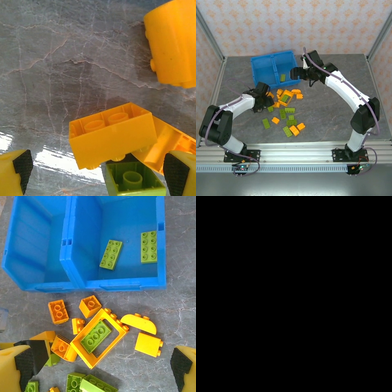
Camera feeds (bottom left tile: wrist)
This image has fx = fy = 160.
<question>How far is the fingertip position from the green two-by-three brick located at (x=96, y=336)? Use cm.</question>
<answer>23.6 centimetres.</answer>
